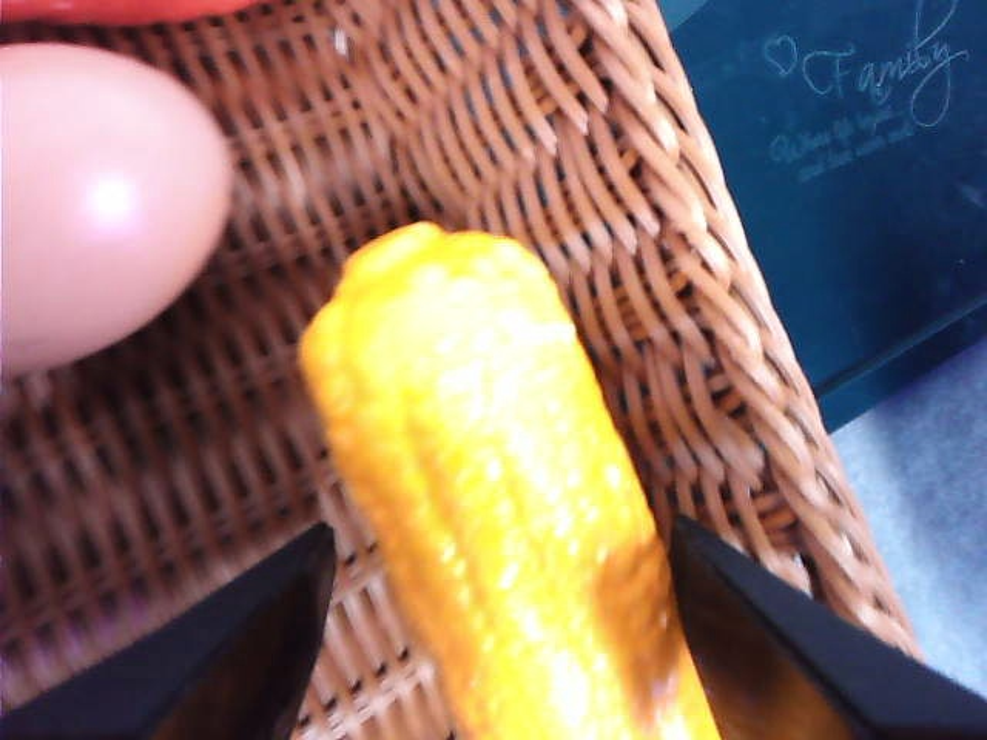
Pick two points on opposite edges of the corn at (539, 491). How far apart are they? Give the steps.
True size ≈ 4.3 cm
Edge pixels: (383, 557), (628, 455)
Size in the image = √((628 - 383)² + (557 - 455)²) = 265 px
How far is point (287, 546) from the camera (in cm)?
11.0
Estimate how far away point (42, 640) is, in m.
0.12
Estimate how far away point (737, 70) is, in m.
0.20
